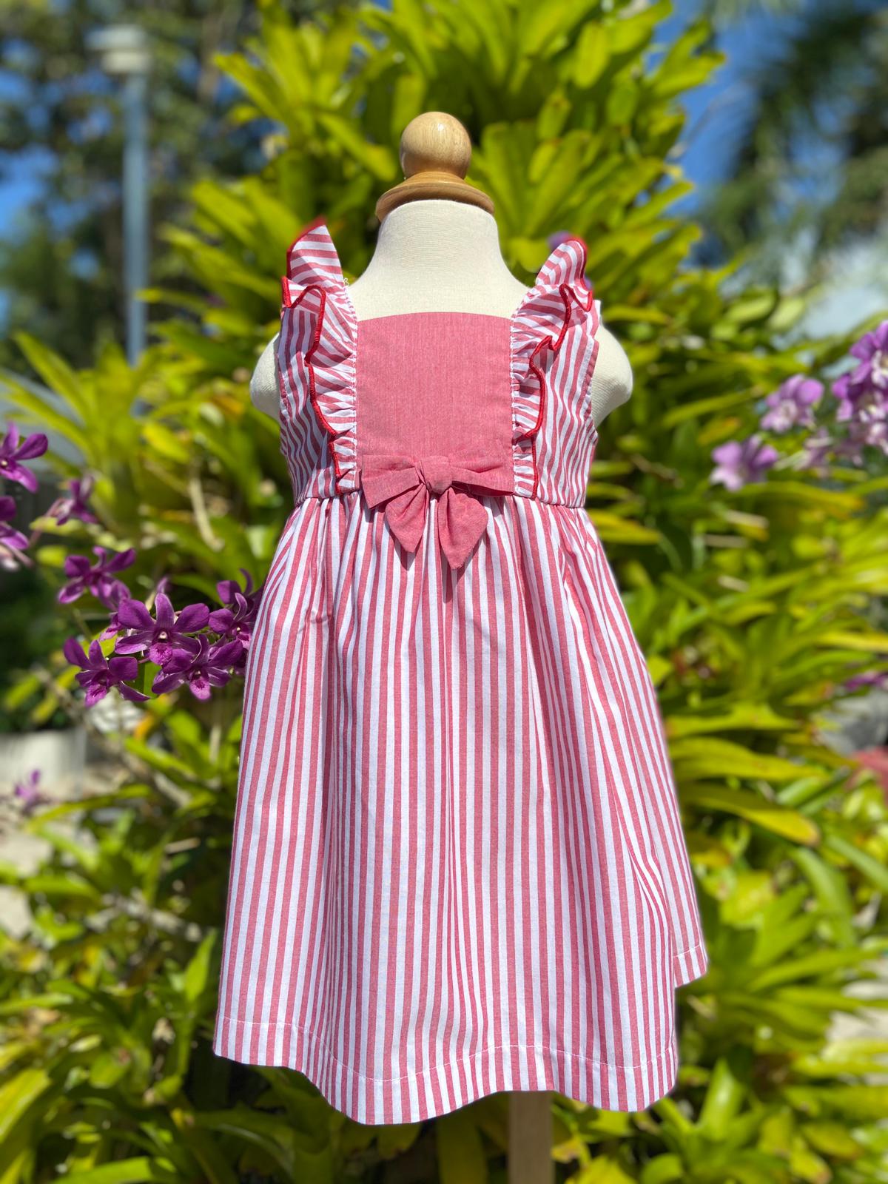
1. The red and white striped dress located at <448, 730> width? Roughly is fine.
10 inches
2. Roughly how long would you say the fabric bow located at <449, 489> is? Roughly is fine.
4 inches
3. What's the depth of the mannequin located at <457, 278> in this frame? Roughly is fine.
35 inches
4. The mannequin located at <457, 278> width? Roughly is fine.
10 inches
